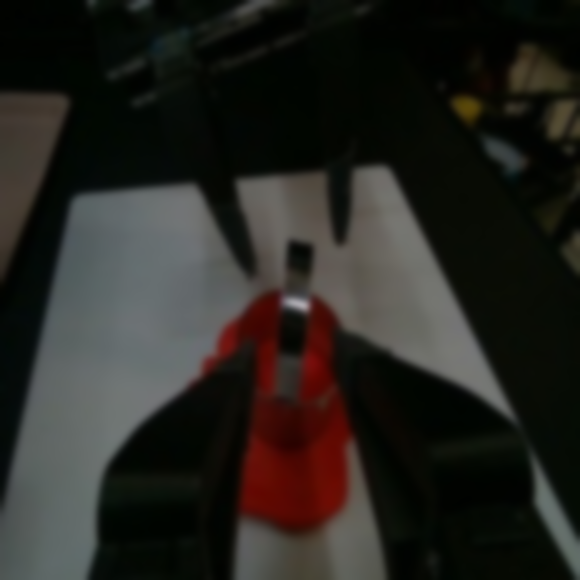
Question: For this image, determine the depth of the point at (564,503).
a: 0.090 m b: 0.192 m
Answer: b

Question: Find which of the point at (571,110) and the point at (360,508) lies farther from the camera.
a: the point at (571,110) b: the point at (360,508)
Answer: a

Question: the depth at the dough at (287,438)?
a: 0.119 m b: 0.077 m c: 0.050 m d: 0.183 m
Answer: d

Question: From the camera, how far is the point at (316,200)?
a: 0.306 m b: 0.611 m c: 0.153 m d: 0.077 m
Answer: a

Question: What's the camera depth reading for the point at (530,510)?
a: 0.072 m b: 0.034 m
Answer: a

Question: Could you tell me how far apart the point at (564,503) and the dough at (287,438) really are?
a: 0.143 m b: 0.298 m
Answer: a

